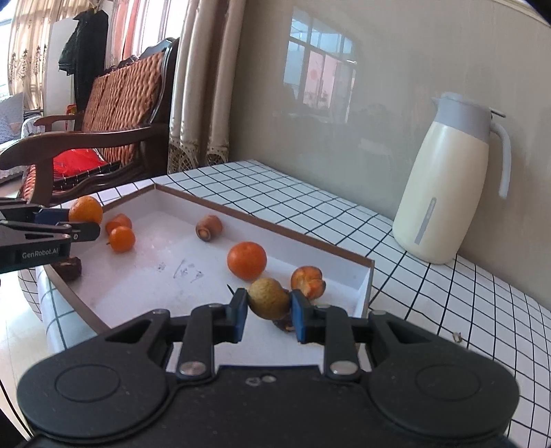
> How far into the scene is the small yellowish-brown fruit @ (269, 298), counting from the camera?
Options: 0.21 metres | 0.13 metres
0.13 metres
> please estimate depth for the spot at pixel (72, 189)
Options: 1.19 metres | 2.18 metres | 4.01 metres | 0.65 metres
0.65 metres
> Which is nearer to us in this shot, the spot at pixel (71, 277) or the spot at pixel (117, 260)?
Options: the spot at pixel (71, 277) | the spot at pixel (117, 260)
the spot at pixel (71, 277)
> Say how far the spot at pixel (117, 260) is from the spot at pixel (72, 189).
Options: 0.62 metres | 1.00 metres | 1.62 metres | 0.39 metres
0.62 metres
> Looking at this photo, is the spot at pixel (196, 143) or the spot at pixel (96, 300) farther from where the picture was taken?
Options: the spot at pixel (196, 143) | the spot at pixel (96, 300)
the spot at pixel (196, 143)
> How far off is the spot at pixel (418, 132) from whoever took this picture?
Options: 0.27 metres | 0.41 metres
0.41 metres
> I'd like the distance from the camera to the spot at pixel (328, 145).
Options: 0.56 metres | 0.86 metres
0.56 metres
